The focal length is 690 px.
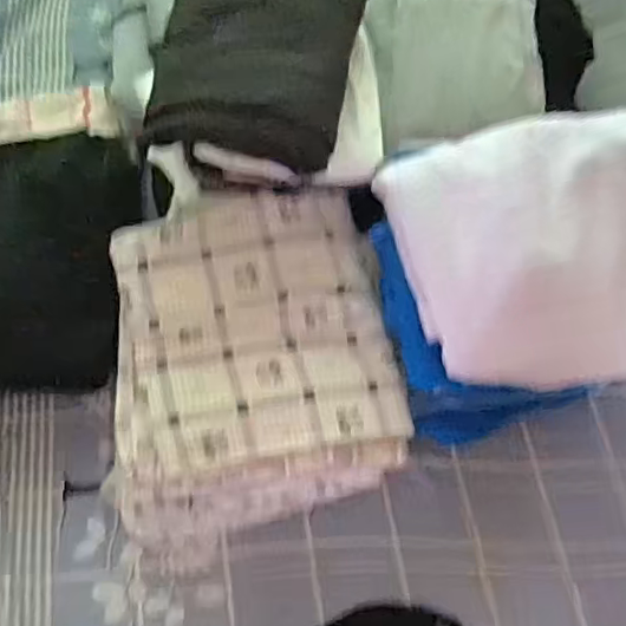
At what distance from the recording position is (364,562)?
2.313ft

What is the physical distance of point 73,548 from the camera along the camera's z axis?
2.312 feet

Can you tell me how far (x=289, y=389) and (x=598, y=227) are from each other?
307mm

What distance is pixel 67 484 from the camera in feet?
2.394

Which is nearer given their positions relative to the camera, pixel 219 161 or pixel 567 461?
pixel 219 161

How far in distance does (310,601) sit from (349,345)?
0.256m

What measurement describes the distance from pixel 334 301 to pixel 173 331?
157 mm

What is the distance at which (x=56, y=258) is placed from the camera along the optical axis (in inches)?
31.12

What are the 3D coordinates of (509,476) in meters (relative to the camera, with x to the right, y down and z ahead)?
(0.214, 0.178, 0.755)

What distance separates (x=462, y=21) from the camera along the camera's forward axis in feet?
2.482

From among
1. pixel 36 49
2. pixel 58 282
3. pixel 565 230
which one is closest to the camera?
pixel 565 230

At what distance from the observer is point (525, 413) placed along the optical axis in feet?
2.487

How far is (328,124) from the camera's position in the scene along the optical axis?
62.9cm

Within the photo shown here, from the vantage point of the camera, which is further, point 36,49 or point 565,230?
point 36,49

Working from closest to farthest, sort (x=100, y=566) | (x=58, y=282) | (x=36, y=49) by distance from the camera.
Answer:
1. (x=100, y=566)
2. (x=58, y=282)
3. (x=36, y=49)

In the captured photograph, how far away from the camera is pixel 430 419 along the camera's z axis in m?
0.747

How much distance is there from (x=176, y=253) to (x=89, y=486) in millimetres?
272

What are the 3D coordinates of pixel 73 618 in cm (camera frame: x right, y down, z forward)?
(-23.4, 29.8, 67.6)

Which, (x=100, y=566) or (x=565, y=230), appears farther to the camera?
(x=100, y=566)

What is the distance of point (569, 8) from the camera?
35.56 inches

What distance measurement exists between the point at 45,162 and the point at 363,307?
0.409 metres

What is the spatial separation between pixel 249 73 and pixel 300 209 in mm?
138

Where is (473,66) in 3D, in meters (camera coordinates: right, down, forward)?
(0.174, -0.268, 0.751)
